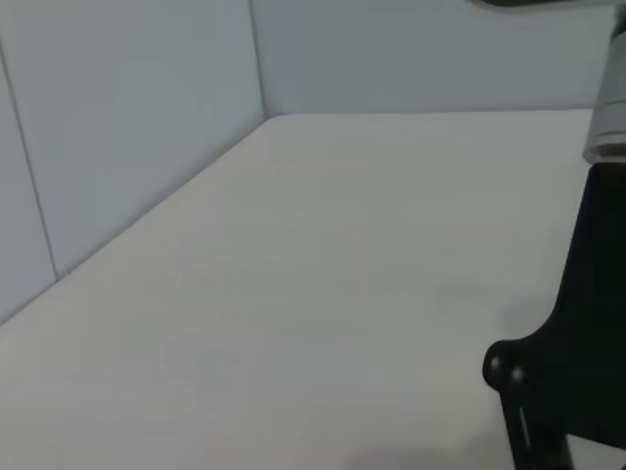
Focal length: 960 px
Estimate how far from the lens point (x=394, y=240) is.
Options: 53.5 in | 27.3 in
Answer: 27.3 in
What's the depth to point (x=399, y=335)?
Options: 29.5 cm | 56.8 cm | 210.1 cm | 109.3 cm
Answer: 56.8 cm
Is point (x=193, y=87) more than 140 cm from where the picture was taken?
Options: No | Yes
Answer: No
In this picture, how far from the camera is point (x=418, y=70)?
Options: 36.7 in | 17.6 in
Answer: 36.7 in
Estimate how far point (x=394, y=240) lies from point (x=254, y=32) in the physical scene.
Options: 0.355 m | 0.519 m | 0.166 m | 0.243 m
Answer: 0.355 m
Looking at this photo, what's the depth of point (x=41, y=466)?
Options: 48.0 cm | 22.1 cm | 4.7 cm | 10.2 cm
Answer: 48.0 cm
